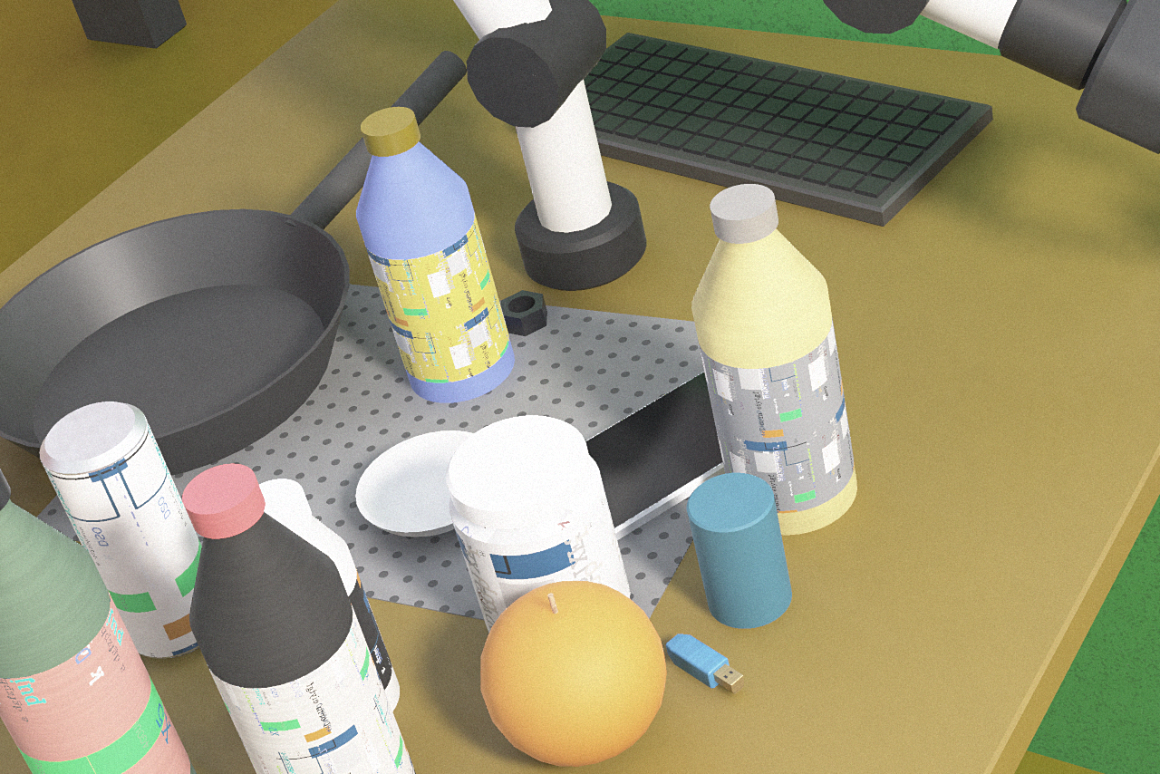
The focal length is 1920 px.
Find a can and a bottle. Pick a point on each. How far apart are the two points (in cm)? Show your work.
Can: at (128, 520), depth: about 92.5 cm
Bottle: at (430, 265), depth: about 105.0 cm
Gap in the image plane: about 18.9 cm
Depth gap = 105.0 - 92.5 = 12.5 cm
Distance = sqrt(gap in the image plane^2 + depth gap^2) = sqrt(18.9^2 + 12.5^2) = 22.7 cm
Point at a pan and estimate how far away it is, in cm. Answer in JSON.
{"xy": [193, 317], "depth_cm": 122.9}
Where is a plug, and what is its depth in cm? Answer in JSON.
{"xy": [703, 662], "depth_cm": 89.1}
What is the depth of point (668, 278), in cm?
116.4
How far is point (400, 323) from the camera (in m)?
1.083
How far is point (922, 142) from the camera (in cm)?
119.5
